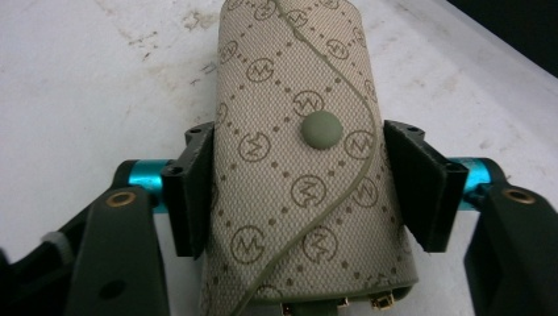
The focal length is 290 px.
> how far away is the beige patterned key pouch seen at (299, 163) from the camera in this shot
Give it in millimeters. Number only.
71
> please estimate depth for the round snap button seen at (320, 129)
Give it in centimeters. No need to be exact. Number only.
7
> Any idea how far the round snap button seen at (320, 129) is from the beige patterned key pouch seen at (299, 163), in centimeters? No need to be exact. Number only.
1
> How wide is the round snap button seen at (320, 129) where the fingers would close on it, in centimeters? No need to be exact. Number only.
1
